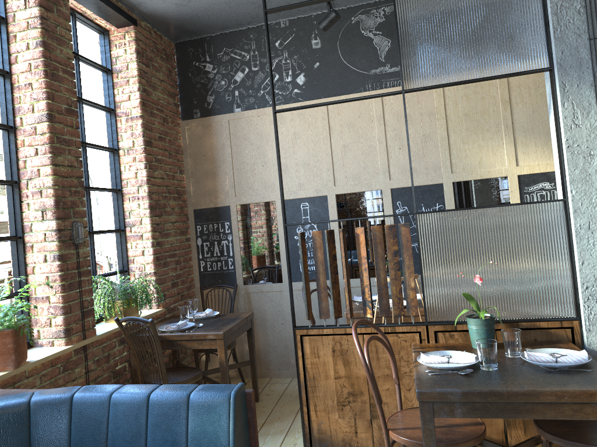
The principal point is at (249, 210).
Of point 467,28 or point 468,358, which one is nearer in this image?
point 468,358

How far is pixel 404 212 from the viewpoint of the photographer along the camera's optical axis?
4.46 meters

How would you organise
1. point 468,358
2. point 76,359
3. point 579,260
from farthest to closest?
point 76,359 → point 579,260 → point 468,358

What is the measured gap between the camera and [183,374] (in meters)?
3.57

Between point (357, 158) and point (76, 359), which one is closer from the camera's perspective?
point (76, 359)

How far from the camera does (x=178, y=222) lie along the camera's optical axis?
4773mm

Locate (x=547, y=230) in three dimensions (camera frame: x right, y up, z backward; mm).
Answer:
(1512, -104, -2605)

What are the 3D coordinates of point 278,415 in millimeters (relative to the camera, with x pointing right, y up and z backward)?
(223, -1539, -3850)

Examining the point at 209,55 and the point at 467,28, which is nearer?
the point at 467,28

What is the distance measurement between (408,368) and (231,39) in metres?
3.46

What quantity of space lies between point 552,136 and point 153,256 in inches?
116

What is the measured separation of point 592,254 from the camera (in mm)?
2490

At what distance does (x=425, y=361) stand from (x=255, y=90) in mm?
3193

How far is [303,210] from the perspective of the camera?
4712 millimetres

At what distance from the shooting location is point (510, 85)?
4230mm

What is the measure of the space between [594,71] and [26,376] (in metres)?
3.27

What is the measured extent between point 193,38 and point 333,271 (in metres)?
3.11

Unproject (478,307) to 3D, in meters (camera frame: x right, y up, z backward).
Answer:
(1.14, -0.49, -2.56)

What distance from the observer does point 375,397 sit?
7.61 ft

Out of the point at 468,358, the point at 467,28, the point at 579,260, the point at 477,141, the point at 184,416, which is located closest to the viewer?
the point at 184,416

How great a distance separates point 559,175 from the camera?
2.65 meters

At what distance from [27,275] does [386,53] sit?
3.41 metres

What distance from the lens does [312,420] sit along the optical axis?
2912mm
